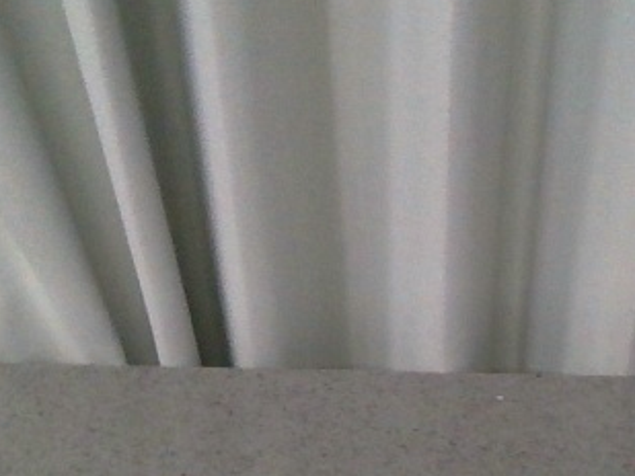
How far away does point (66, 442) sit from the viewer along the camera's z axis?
530mm

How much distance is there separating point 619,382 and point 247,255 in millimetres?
273

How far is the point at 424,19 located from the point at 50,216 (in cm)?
26.9

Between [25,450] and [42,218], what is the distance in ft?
0.489

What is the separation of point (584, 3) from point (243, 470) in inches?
13.74

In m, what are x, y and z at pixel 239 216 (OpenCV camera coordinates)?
(-0.050, -0.013, 0.549)

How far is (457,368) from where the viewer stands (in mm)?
588

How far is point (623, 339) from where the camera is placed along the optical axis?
55.6 cm

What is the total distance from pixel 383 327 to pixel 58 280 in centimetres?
23.0

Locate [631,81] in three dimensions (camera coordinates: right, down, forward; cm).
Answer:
(18.8, -9.4, 48.5)

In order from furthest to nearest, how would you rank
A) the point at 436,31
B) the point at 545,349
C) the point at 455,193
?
the point at 545,349 → the point at 455,193 → the point at 436,31

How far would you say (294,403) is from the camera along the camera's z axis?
21.74 inches

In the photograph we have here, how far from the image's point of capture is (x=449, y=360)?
22.93 inches

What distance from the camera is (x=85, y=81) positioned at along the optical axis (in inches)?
20.03

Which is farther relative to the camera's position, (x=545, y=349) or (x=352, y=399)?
(x=545, y=349)

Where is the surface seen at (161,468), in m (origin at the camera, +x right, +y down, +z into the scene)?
(-0.095, 0.142, 0.500)

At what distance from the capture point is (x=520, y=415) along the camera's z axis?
20.60 inches

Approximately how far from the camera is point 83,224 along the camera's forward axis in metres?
0.580

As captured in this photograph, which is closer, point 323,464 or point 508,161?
point 323,464

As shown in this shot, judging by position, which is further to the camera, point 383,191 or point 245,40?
point 383,191

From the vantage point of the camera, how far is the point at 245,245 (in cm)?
55.8

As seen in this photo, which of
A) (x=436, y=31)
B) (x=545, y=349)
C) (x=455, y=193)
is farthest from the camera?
(x=545, y=349)

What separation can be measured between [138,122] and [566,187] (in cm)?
27.9
